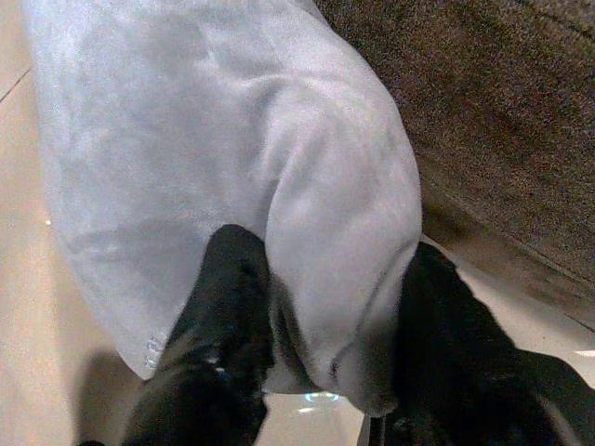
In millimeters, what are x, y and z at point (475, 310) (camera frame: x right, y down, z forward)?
(29, 15, 62)

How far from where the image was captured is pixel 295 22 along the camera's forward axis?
97 mm

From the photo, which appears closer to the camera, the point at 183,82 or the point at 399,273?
the point at 399,273

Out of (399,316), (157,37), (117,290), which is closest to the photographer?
(399,316)

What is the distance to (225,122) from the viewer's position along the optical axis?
9.1 cm

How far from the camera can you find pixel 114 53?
97mm

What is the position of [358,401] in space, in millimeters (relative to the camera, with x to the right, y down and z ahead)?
(11, 35, 72)

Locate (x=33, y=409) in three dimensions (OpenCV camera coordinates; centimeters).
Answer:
(-31.3, 22.1, 44.4)

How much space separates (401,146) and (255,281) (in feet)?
0.14

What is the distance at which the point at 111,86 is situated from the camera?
9.9 centimetres

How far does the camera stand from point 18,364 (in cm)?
46.4

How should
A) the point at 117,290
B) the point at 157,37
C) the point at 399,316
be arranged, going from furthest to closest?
the point at 117,290, the point at 157,37, the point at 399,316

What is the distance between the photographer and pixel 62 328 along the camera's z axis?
1.533 ft

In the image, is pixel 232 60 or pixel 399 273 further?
pixel 232 60

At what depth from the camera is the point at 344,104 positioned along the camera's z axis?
0.08m

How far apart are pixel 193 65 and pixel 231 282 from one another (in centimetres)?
5.9

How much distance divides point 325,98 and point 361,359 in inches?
2.14

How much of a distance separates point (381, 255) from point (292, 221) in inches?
0.72

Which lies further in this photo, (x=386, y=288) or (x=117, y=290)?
(x=117, y=290)

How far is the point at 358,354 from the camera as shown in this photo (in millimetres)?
68

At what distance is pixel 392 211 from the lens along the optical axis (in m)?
0.07

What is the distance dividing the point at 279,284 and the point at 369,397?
0.03 metres

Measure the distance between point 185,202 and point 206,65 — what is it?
0.114ft
